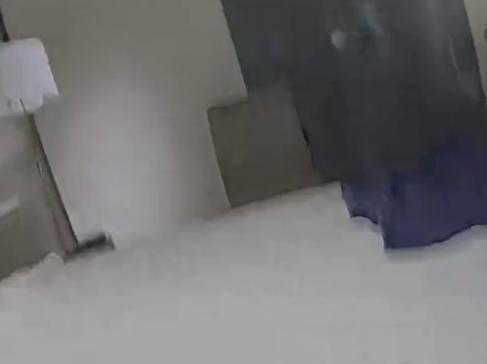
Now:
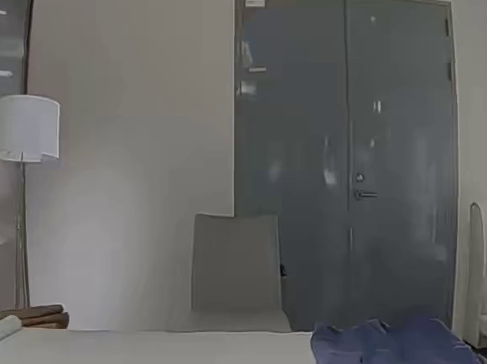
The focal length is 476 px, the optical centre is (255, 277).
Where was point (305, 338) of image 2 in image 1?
[334, 187]
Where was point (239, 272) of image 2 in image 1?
[263, 146]
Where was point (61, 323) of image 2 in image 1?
[107, 246]
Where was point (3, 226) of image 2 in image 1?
[27, 176]
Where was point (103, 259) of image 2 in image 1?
[134, 175]
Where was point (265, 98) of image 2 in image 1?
out of view
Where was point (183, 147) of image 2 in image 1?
[178, 44]
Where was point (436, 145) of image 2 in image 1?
out of view
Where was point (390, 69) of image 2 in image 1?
out of view
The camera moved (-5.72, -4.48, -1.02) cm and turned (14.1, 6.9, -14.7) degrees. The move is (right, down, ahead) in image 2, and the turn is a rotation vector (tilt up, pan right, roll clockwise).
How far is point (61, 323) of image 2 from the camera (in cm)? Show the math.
Same point in image 1: (107, 246)
Lens distortion: too large to triangulate
Estimated depth ≈ 195.6 cm
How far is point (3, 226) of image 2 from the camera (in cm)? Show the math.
Same point in image 1: (27, 176)
Lens distortion: too large to triangulate
Estimated depth ≈ 259.9 cm
